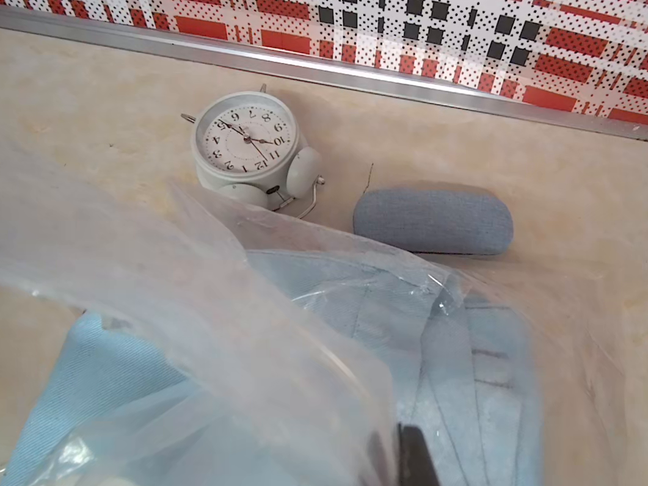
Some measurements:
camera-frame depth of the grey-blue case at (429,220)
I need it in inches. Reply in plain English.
Estimated at 15.8 inches.
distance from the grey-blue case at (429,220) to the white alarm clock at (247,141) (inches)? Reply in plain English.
Looks like 7.9 inches.
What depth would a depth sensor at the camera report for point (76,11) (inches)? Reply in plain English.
That's 23.5 inches.
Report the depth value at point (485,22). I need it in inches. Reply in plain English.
It's roughly 17.8 inches from the lens.
